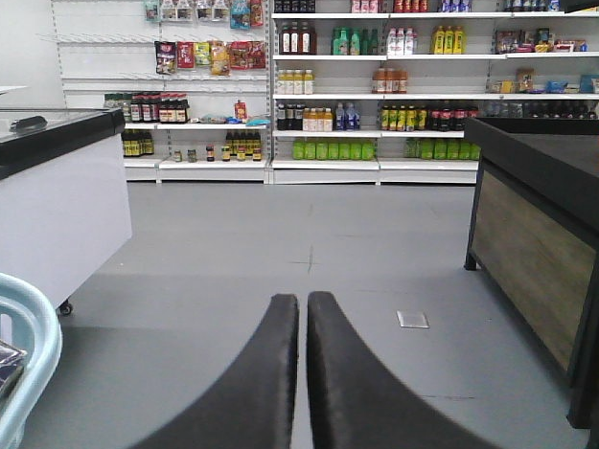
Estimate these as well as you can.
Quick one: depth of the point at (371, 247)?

8.7 feet

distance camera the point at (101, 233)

5.4 feet

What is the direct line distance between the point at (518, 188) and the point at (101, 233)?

5.0 feet

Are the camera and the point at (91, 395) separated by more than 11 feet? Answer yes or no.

No

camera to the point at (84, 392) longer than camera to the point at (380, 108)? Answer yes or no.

No

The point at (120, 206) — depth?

5.9 feet

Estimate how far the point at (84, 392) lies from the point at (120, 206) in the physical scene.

2.2 feet

